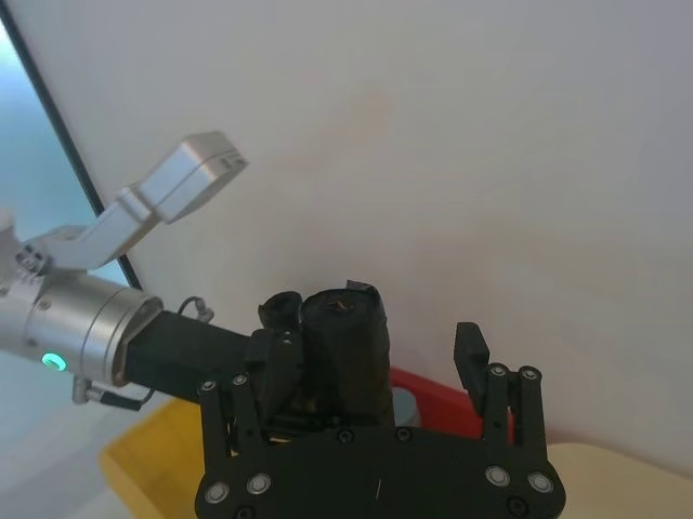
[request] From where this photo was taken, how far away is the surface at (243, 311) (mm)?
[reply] In this image, the depth of the surface at (243, 311) is roughly 654 mm.
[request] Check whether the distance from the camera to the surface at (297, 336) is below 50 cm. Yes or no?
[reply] yes
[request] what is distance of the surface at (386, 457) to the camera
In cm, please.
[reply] The distance from the camera to the surface at (386, 457) is 10.7 cm.
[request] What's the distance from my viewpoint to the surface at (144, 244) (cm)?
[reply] The surface at (144, 244) appears at a camera distance of 81.1 cm.
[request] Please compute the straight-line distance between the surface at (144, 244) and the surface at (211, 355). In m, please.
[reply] The vector from the surface at (144, 244) to the surface at (211, 355) has a length of 0.652 m.
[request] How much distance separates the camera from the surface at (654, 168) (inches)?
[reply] The range from the camera to the surface at (654, 168) is 8.9 in.
